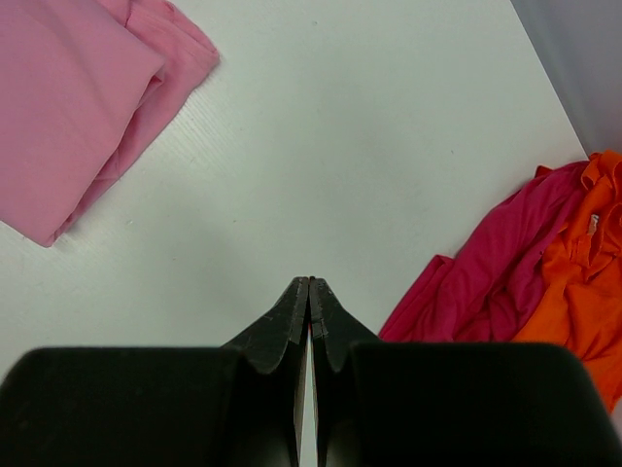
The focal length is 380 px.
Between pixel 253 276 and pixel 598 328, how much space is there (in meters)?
0.408

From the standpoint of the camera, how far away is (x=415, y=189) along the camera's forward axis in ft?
1.462

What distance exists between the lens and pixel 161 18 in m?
0.327

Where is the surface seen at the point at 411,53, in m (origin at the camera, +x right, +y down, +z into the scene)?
(0.114, -0.194, 0.416)

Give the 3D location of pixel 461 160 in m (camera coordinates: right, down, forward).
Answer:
(0.185, -0.086, 0.459)

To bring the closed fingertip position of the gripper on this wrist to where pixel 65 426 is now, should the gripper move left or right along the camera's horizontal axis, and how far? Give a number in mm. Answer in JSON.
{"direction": "left", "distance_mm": 19}

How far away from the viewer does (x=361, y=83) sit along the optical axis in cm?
40.4

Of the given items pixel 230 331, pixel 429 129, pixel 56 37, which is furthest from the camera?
pixel 429 129

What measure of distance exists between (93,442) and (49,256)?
379mm

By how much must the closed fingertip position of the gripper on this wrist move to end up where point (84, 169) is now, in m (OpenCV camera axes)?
(-0.178, -0.070, 0.154)

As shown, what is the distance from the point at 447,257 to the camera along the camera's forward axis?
0.467m

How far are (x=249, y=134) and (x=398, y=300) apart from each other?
26.0 cm

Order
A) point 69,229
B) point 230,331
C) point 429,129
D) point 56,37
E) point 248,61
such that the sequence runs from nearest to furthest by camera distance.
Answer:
point 56,37 → point 69,229 → point 248,61 → point 230,331 → point 429,129

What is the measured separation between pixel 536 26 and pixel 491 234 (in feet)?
0.846

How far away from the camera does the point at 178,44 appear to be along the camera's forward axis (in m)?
0.334

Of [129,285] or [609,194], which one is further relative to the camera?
[609,194]

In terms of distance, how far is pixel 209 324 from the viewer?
15.60 inches

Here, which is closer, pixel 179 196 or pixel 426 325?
pixel 179 196

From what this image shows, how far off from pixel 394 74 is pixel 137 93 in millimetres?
262

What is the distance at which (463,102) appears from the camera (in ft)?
1.465

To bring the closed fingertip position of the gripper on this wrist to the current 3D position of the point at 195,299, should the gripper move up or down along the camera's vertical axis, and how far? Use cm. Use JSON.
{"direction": "down", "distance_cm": 4.7}

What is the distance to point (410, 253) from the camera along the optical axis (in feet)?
1.501

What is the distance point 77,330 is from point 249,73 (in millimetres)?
294

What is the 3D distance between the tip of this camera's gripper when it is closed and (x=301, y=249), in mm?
265

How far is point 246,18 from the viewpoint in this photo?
1.175 ft

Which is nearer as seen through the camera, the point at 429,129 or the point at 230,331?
the point at 230,331

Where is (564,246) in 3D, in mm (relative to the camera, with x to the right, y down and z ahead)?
(325, 19, 479)
